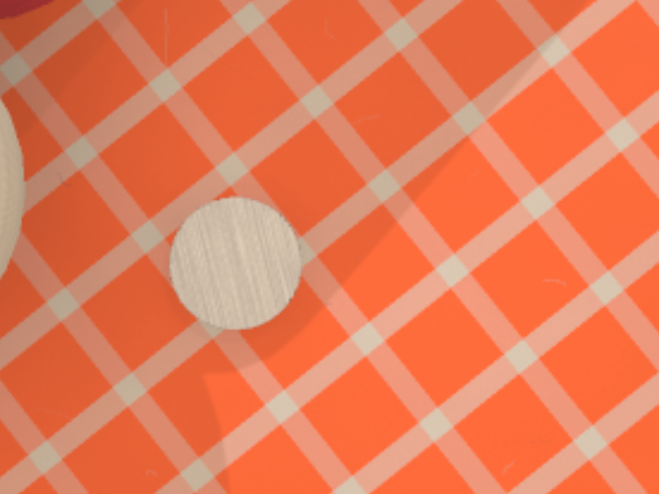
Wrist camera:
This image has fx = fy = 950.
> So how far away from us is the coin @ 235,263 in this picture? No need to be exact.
About 185 mm.
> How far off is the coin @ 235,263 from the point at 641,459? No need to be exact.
About 88 mm.
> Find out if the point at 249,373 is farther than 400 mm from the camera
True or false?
False.
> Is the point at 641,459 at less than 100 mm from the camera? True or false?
False.
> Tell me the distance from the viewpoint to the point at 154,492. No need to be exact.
About 188 mm.
